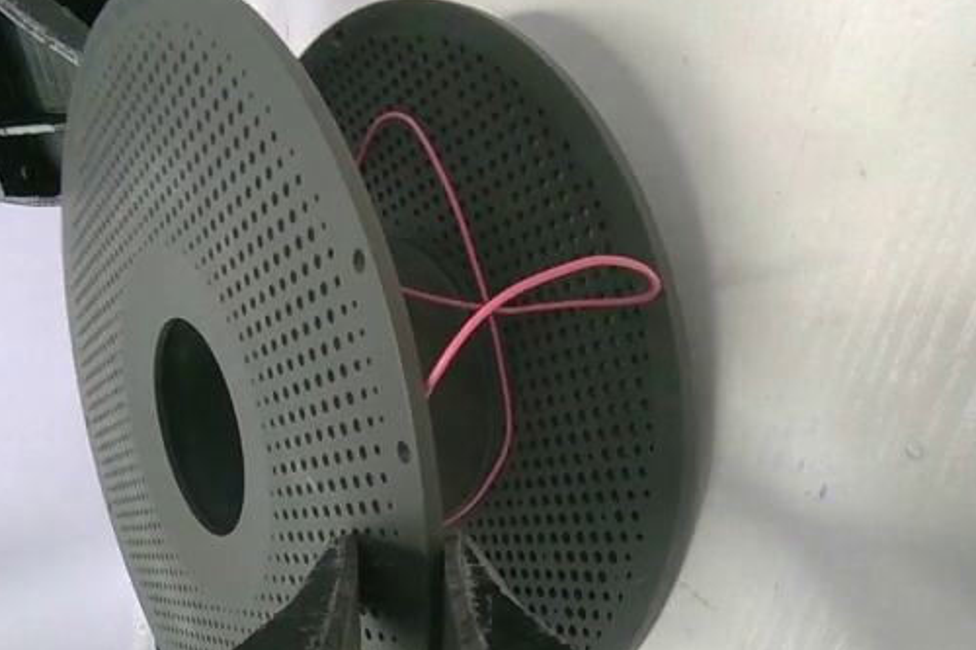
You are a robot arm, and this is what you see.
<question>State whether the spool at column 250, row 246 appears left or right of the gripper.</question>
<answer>Left for the spool at column 250, row 246.</answer>
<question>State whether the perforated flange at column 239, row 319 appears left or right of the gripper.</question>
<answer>Left for the perforated flange at column 239, row 319.</answer>
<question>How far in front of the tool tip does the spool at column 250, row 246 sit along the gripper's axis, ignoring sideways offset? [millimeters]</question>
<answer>49mm along the approach axis.</answer>
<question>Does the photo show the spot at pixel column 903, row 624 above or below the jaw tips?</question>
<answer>The spot at pixel column 903, row 624 appears below the jaw tips in the photo.</answer>
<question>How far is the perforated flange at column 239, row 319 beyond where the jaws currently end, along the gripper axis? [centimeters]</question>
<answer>4.7cm ahead.</answer>
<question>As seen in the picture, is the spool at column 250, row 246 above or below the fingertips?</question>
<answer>In the picture, the spool at column 250, row 246 is above the fingertips.</answer>
